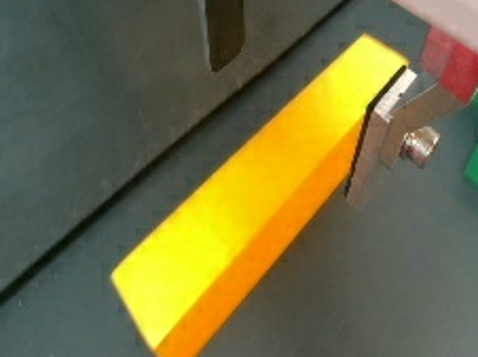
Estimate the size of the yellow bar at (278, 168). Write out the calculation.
Actual size ~ 19.6 cm
Edge pixels: (140, 330), (382, 48)
Size in the image = sqrt((382 - 140)**2 + (330 - 48)**2) = 372 px
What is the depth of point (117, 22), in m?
0.210
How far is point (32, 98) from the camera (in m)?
0.187
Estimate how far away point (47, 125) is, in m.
0.191
